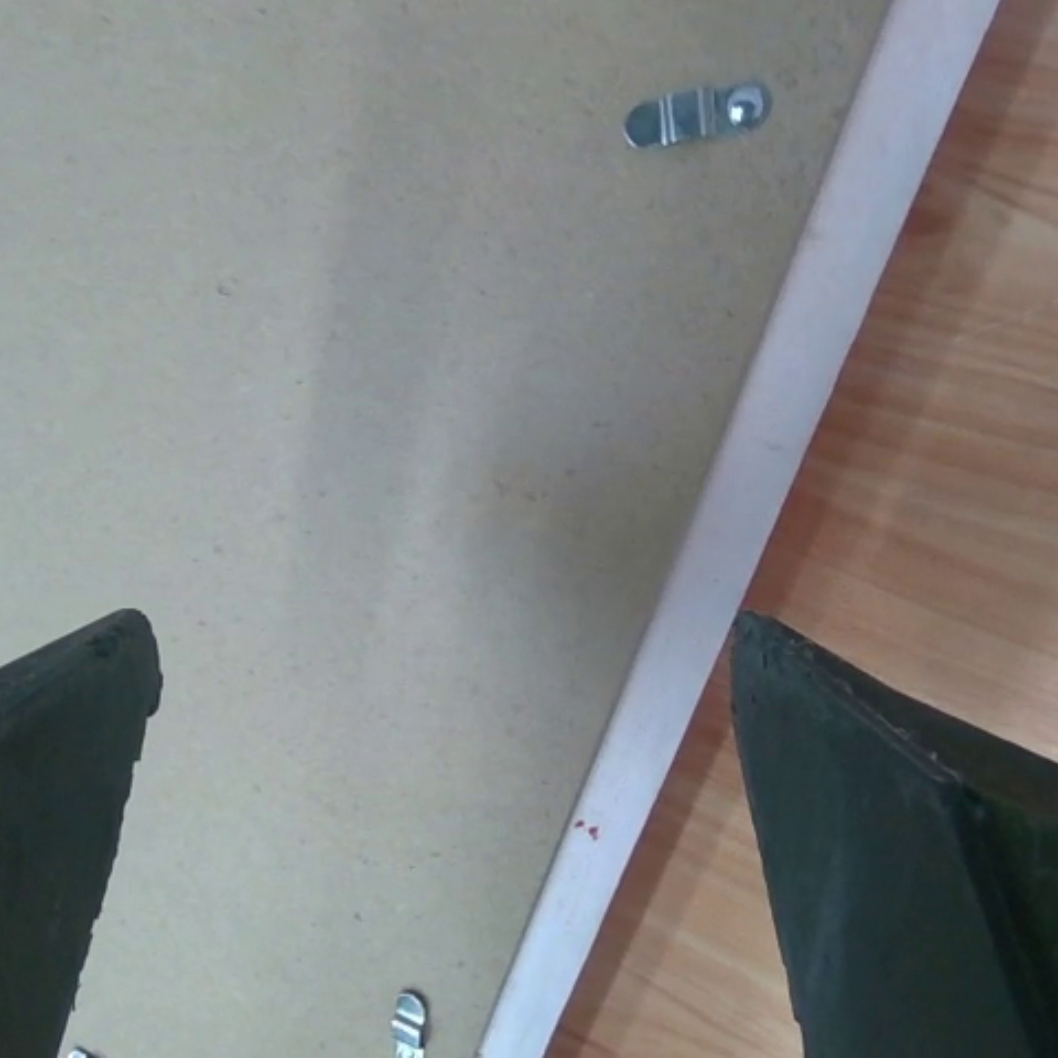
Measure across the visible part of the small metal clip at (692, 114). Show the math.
True size ≈ 2.6 cm
Edges: (624, 127), (769, 101)
Apparent size = √((769 − 624)² + (127 − 101)²) = 147 px
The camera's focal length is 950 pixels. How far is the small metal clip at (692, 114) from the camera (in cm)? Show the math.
Depth = focal length × true size / apparent size = 950 × 2.6 / 147 = 16.8 cm
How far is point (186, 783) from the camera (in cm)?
26.2
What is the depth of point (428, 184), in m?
0.196
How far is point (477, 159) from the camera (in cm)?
19.1
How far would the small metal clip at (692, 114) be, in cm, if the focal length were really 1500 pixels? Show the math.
Depth = focal length × true size / apparent size = 1500 × 2.6 / 147 = 26.5 cm
